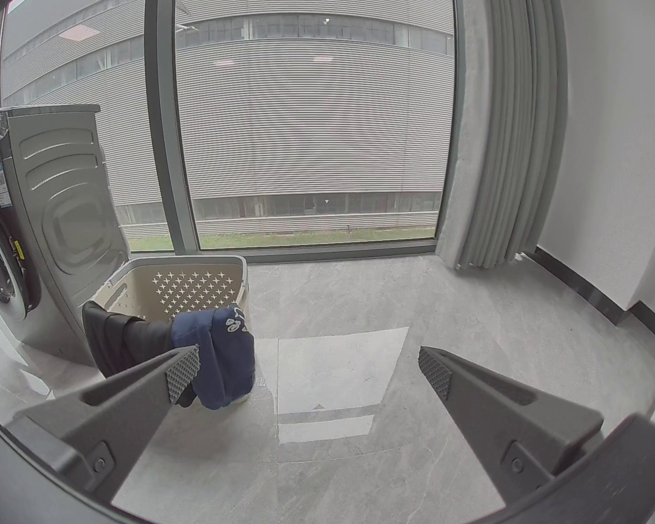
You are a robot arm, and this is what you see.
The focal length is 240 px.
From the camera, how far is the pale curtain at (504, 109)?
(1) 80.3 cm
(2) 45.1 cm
(1)
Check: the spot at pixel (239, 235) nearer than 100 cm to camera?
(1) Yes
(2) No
(2)
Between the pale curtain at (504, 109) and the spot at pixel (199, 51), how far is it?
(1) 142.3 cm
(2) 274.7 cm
(1)
